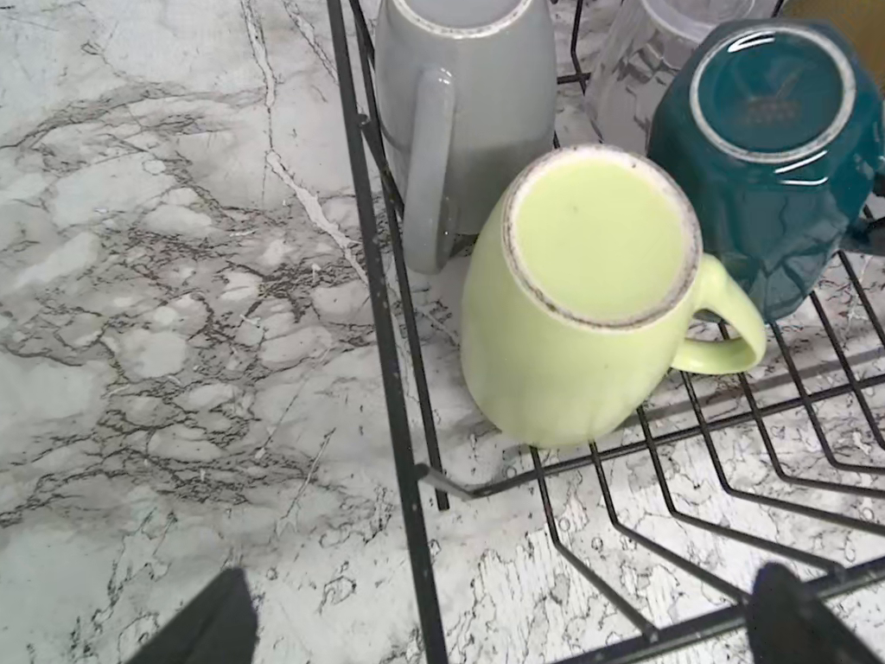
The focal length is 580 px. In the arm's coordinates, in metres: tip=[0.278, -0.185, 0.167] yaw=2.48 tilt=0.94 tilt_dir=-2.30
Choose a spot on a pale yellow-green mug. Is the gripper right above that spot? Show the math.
Pale yellow-green mug: at (589, 279)
Going straight down, the gripper lands at: (452, 586)
Offset right in the picture ≈ 0.031 m
Offset up in the picture ≈ 0.071 m
Picture right, in the arm's axes = (cos(yaw), sin(yaw)) = (cos(2.48), sin(2.48)) = (-0.789, 0.614)
Picture up, in the arm's axes = (-sin(yaw), cos(yaw)) = (-0.614, -0.789)
Move = offset right · picture right + offset up · picture up = 0.031 · (-0.789, 0.614) + 0.071 · (-0.614, -0.789) = (-0.068, -0.037) m
Target = tip + move = (0.278, -0.185) + (-0.068, -0.037) = (0.210, -0.222) m
Length of the move = √((-0.068)² + (-0.037)²) = 0.077 m
Lined up (within 0.02 m)? 0.077 ≥ 0.02, so no
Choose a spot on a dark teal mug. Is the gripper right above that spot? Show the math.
Dark teal mug: at (774, 142)
Going straight down, the gripper lands at: (452, 586)
Offset right in the picture ≈ 0.092 m
Offset up in the picture ≈ 0.116 m
Picture right, in the arm's axes = (cos(yaw), sin(yaw)) = (cos(2.48), sin(2.48)) = (-0.789, 0.614)
Picture up, in the arm's axes = (-sin(yaw), cos(yaw)) = (-0.614, -0.789)
Move = offset right · picture right + offset up · picture up = 0.092 · (-0.789, 0.614) + 0.116 · (-0.614, -0.789) = (-0.144, -0.035) m
Target = tip + move = (0.278, -0.185) + (-0.144, -0.035) = (0.134, -0.220) m
Length of the move = √((-0.144)² + (-0.035)²) = 0.148 m
Lined up (within 0.02 m)? 0.148 ≥ 0.02, so no
